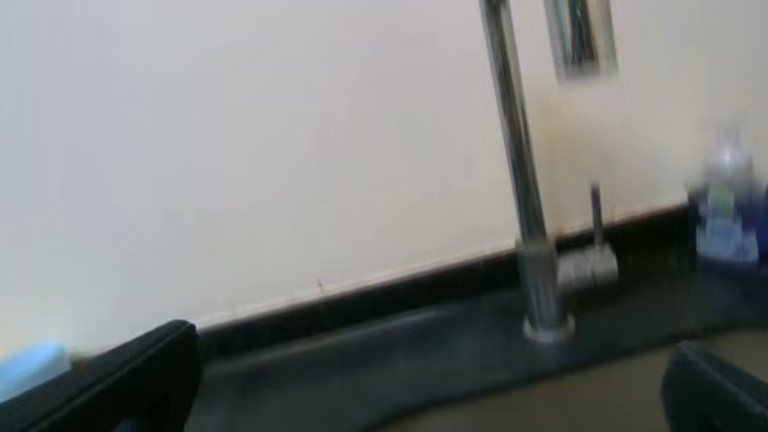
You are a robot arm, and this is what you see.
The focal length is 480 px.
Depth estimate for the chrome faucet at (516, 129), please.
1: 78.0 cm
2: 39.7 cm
2
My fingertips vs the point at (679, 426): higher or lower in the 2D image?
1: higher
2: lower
1
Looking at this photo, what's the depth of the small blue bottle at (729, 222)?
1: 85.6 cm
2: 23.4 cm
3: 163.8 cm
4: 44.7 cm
4
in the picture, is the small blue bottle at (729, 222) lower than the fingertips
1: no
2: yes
1
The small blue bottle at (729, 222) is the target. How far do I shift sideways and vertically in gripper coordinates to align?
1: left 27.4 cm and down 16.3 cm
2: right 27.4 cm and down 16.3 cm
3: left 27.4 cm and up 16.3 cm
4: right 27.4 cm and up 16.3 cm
2
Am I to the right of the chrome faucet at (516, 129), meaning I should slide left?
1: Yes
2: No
2
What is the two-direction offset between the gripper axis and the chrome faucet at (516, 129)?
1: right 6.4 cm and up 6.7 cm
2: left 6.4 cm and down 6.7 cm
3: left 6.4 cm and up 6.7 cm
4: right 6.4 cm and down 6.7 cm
4
